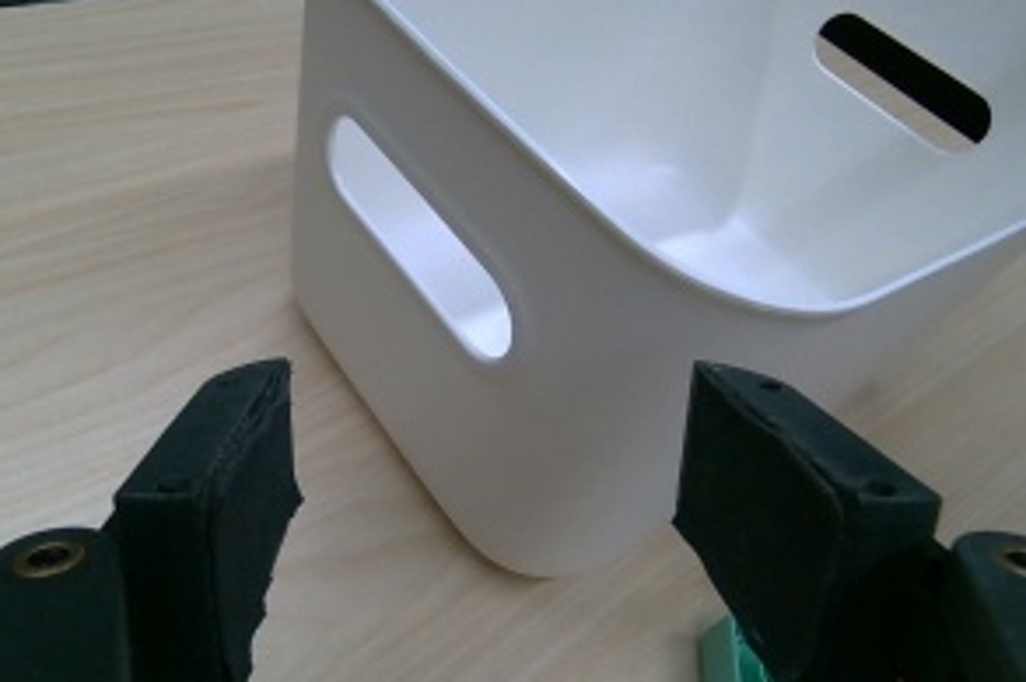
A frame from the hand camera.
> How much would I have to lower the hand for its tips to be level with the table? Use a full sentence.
To bring its tips level with the table, the hand must descend 0.142 metres.
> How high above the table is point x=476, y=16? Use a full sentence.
Relative to the table, the height of point x=476, y=16 is 0.101 metres.
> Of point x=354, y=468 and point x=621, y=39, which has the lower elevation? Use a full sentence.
The one that's lower is point x=354, y=468.
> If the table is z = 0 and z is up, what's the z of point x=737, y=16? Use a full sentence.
Point x=737, y=16 is 0.091 metres above the table.
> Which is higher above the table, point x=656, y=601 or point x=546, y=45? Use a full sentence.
The one that's higher is point x=546, y=45.
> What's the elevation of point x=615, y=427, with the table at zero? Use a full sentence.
Point x=615, y=427 is 0.102 metres above the table.
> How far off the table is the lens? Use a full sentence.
The camera is 0.232 metres above the table.
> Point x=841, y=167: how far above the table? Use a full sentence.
Point x=841, y=167 is 0.062 metres above the table.
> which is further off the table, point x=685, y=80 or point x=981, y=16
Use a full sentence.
The one that's higher is point x=981, y=16.
